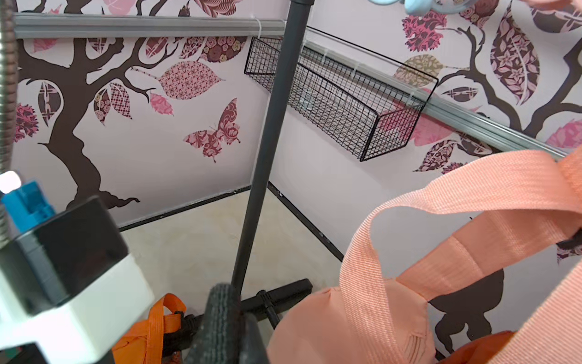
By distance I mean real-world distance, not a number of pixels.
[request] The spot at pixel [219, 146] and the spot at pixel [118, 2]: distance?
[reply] about 422 millimetres
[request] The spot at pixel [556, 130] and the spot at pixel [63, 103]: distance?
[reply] about 832 millimetres
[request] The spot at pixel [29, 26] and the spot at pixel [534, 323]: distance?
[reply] about 632 millimetres
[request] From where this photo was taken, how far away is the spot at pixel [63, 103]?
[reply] about 523 millimetres
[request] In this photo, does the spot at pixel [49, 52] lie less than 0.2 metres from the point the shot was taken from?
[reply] no
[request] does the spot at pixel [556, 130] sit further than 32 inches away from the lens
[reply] no
